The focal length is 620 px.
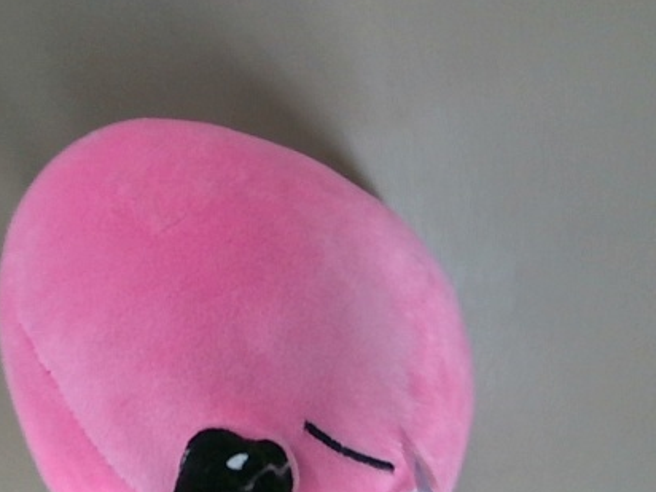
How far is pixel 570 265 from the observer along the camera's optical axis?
1.047ft

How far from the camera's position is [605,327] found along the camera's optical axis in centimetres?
32.6

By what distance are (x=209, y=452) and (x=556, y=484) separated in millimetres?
275

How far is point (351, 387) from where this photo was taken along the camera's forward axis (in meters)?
0.233

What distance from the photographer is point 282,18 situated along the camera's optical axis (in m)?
0.294

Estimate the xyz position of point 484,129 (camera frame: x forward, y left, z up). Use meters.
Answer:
(0.306, -0.074, 0.055)

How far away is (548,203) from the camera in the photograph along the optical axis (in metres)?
0.313

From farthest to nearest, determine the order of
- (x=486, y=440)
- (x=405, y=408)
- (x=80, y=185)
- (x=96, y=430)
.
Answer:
(x=486, y=440) > (x=80, y=185) > (x=405, y=408) > (x=96, y=430)

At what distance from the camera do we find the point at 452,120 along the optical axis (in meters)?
0.305

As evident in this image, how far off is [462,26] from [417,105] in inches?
1.56

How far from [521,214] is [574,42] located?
8.1 cm

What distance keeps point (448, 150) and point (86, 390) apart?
0.650 feet

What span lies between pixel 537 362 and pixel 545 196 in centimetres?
8.6

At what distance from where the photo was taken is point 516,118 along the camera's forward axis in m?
0.306

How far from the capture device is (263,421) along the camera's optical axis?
212mm

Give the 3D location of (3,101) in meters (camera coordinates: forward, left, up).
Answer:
(0.295, 0.159, 0.071)

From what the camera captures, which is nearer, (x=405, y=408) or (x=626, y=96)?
(x=405, y=408)

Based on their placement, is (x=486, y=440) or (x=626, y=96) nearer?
(x=626, y=96)

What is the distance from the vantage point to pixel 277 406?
21.7 centimetres

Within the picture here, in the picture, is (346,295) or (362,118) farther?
(362,118)

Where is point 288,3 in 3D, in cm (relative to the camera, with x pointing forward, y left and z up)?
(29.3, 1.9, 11.1)

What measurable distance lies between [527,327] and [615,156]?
9.2cm

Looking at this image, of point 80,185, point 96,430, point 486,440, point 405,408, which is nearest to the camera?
point 96,430
